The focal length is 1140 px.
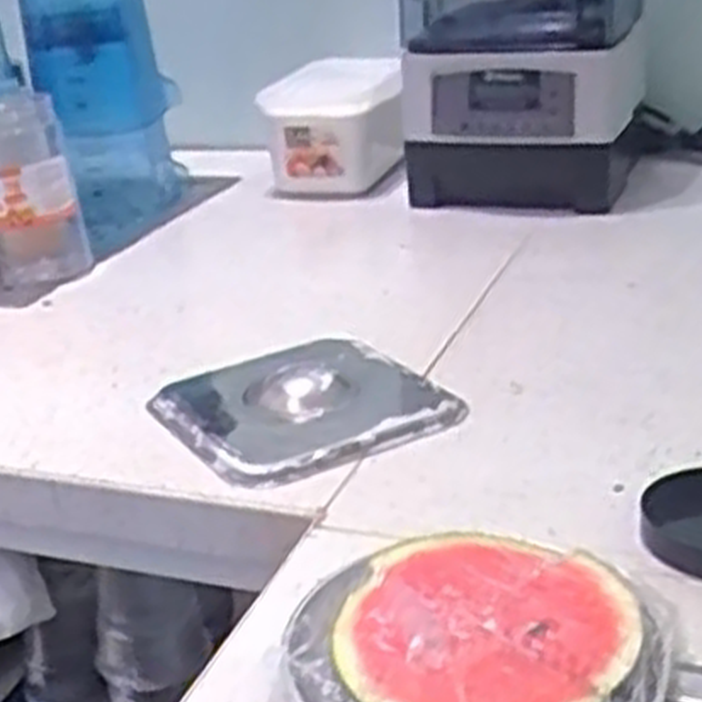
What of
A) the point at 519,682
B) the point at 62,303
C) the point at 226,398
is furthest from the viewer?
the point at 62,303

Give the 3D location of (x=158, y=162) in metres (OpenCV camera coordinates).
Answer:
(-0.209, -0.205, 1.252)

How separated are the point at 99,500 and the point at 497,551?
265 millimetres

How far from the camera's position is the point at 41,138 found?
41.87 inches

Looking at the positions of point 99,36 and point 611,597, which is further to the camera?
point 99,36

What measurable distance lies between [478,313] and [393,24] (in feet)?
1.127

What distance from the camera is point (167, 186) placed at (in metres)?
1.263

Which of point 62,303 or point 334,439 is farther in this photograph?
point 62,303

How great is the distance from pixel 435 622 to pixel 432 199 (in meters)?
0.689

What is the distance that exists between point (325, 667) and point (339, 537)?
13.2 centimetres

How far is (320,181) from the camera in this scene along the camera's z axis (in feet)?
3.909

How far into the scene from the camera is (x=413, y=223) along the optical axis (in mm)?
1131

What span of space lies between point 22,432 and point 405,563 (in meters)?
0.329

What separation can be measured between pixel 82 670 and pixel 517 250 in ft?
1.654

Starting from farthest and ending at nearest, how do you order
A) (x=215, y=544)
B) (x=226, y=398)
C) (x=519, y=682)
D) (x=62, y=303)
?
(x=62, y=303) > (x=226, y=398) > (x=215, y=544) > (x=519, y=682)

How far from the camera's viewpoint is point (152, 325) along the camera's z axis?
91.7 cm

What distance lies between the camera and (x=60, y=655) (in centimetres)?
93.8

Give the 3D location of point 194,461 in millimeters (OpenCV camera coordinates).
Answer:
(-97, 68, 701)

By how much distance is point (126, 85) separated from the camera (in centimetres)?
117.6

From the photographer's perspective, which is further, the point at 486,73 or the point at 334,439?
the point at 486,73

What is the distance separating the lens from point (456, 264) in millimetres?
1006

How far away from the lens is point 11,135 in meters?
1.065

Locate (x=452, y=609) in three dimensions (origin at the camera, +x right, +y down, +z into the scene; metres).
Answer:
(0.046, 0.116, 0.509)
